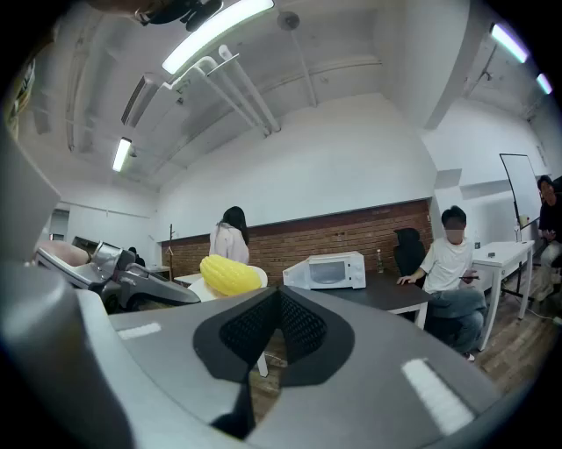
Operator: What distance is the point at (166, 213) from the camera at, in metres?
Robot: 2.83 metres
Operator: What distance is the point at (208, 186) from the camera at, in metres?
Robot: 2.13 metres
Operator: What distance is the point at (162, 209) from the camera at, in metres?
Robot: 3.01 metres
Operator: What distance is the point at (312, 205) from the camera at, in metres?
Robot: 1.40 metres
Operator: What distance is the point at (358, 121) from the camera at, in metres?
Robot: 1.24 metres
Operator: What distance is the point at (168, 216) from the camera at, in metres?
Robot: 2.77 metres
